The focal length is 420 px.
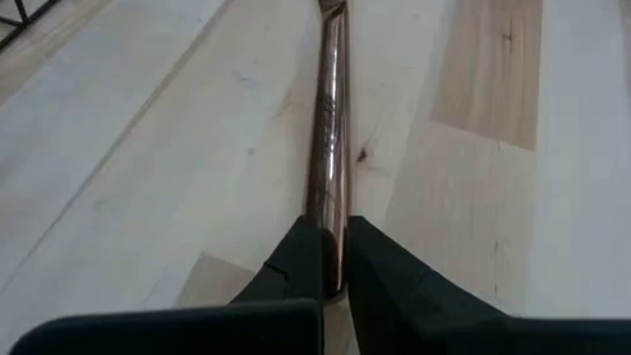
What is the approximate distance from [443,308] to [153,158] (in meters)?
0.07

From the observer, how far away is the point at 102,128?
0.341 feet

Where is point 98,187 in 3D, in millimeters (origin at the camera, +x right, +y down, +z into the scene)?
(-51, 2, 96)

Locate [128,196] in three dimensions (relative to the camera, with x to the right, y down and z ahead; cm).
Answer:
(-4.4, 0.4, 9.6)

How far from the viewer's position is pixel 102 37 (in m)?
0.12

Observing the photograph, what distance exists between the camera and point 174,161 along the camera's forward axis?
101 millimetres

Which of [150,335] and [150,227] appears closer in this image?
[150,335]

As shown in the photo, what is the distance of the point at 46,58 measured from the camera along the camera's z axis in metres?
0.12

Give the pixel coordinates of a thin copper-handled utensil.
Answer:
(331, 111)

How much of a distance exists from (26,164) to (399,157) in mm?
92

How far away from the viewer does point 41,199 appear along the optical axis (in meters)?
0.09

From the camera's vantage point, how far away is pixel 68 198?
9.5 centimetres

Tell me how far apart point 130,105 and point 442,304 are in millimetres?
90

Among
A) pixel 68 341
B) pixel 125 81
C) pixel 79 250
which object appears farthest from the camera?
pixel 125 81

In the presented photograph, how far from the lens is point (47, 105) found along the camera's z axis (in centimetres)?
10.7

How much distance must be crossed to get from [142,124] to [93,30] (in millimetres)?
41

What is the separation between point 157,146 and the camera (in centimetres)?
10.2

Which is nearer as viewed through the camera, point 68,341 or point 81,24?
point 68,341
